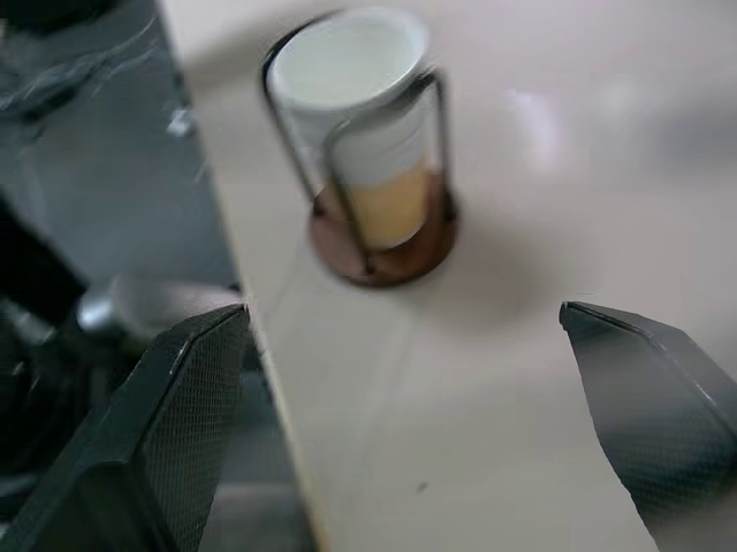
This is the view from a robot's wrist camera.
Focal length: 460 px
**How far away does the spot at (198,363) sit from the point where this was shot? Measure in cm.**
7.6 cm

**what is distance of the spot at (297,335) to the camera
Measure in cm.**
28.2 cm

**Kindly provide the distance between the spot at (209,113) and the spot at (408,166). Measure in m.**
0.251 m

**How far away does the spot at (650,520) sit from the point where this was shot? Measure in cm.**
7.1 cm

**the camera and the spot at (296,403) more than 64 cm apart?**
no

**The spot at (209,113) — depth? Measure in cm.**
40.6 cm

